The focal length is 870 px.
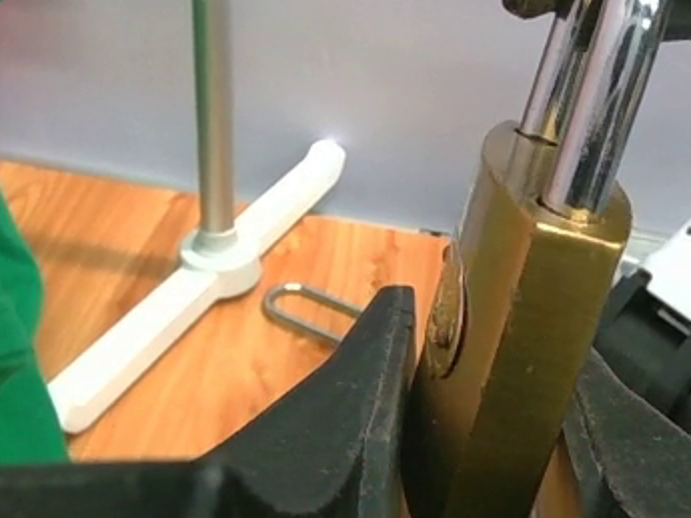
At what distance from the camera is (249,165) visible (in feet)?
2.668

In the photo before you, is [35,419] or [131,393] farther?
[131,393]

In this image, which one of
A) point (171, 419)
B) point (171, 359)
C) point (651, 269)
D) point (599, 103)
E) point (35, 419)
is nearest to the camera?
point (599, 103)

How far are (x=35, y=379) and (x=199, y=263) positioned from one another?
159 mm

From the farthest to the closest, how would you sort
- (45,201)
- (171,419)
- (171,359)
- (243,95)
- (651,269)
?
(243,95) → (45,201) → (171,359) → (171,419) → (651,269)

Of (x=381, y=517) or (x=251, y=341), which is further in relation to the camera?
(x=251, y=341)

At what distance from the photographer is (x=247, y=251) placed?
654 mm

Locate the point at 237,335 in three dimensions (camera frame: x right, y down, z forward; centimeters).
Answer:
(-7.2, 5.2, 62.7)

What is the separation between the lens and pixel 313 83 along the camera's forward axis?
0.757 meters

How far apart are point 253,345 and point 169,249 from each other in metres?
0.120

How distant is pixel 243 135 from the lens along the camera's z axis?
31.30 inches

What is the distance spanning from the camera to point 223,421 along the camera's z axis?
564mm

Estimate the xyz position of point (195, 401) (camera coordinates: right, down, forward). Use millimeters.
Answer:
(-92, 89, 573)

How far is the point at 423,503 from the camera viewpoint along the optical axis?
0.108 m

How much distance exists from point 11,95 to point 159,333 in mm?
328

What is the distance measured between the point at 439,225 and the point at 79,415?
395mm

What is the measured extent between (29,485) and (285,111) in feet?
2.471

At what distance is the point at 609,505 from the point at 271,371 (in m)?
0.536

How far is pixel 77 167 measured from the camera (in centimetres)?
83.2

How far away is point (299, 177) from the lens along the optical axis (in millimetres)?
743

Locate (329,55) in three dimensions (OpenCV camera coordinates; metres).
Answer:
(-0.012, -0.173, 0.740)

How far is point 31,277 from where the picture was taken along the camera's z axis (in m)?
0.540

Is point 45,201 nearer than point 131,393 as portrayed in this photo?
No
